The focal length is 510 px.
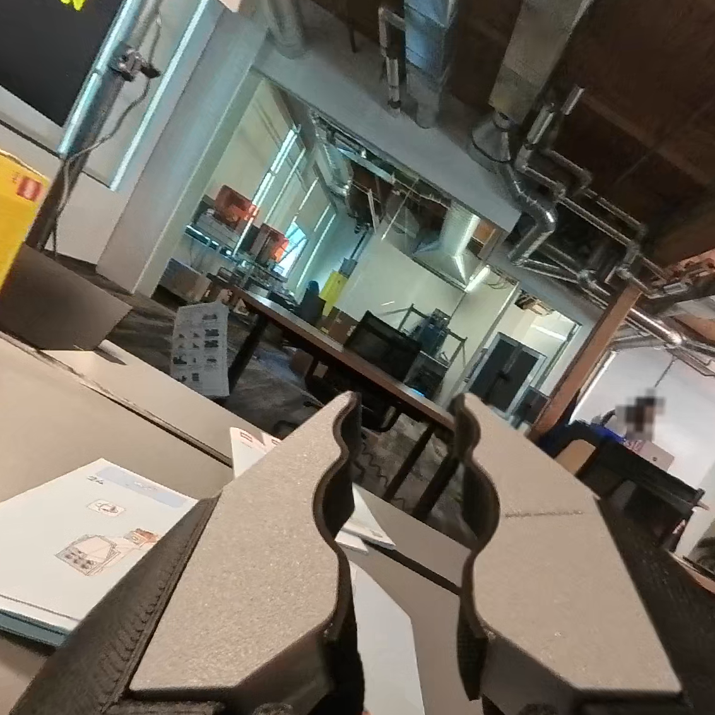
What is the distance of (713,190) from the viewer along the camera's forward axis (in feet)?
12.68

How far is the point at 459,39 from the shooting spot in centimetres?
443.8

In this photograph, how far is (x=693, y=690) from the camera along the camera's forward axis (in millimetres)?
52

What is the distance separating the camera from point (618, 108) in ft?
12.80

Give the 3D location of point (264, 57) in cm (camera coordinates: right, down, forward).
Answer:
(-79.4, -267.0, 541.6)

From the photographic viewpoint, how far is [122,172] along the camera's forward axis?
518.1cm

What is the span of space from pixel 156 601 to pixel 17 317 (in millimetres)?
560

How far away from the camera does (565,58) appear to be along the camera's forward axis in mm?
3933

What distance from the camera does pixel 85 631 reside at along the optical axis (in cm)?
7.0

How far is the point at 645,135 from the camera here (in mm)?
3895

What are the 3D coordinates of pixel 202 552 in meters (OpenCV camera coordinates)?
(-0.025, 0.033, 0.082)

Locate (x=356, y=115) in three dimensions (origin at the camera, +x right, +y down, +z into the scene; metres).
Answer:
(0.054, -2.180, 5.305)

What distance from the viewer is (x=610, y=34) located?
3.68 metres
